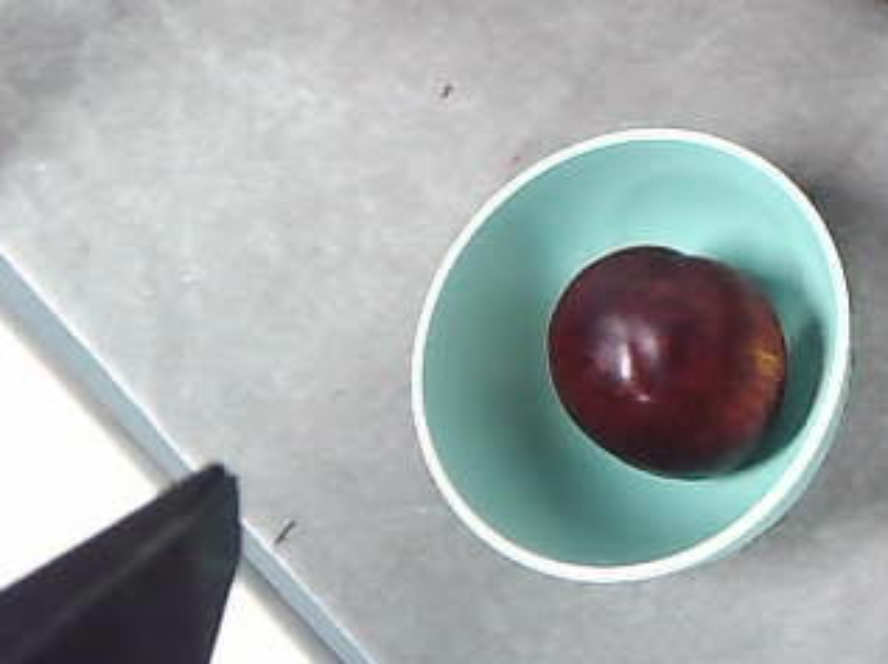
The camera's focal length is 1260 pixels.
Query: Rotate the picture 90 degrees clockwise: which edge, top or bottom, is the plum now closer to?
Result: bottom
Query: If this photo were printed and then turned round through a half circle, which side would the plum be on, right or left?
Result: left
